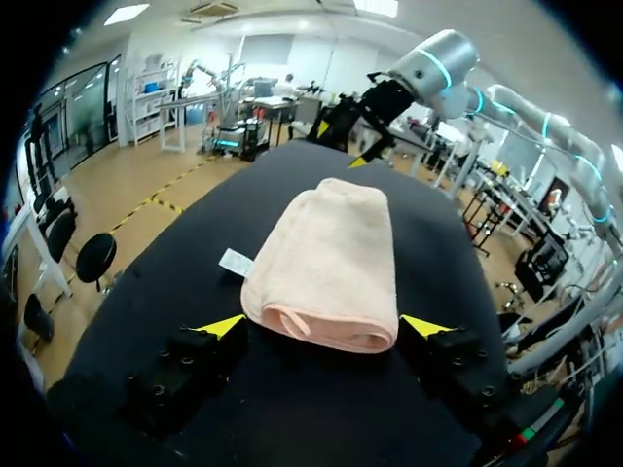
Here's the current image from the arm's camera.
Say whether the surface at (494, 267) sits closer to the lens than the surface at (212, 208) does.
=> No
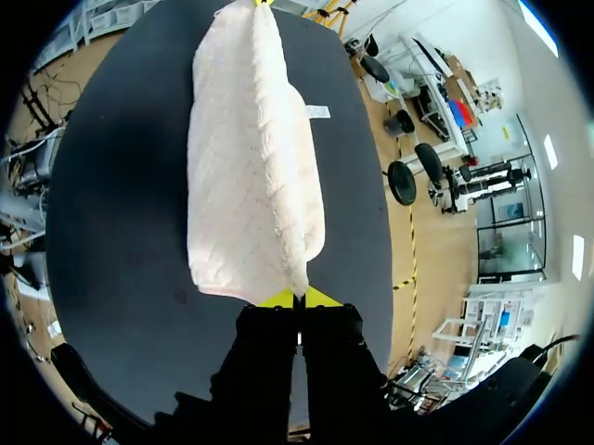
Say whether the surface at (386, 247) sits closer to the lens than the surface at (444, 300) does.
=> Yes
